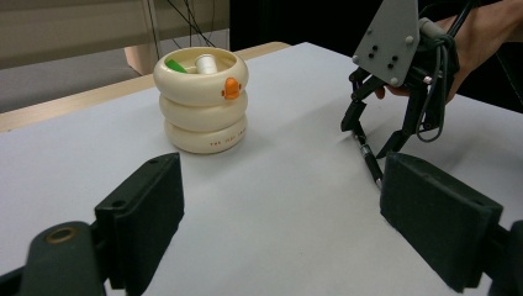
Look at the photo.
- the black pen at 358,133 observed depth: 35.8 centimetres
- the cream ringed pen holder at 200,75 observed depth: 26.1 centimetres
- estimated width of the cream ringed pen holder at 200,75: 9.7 centimetres
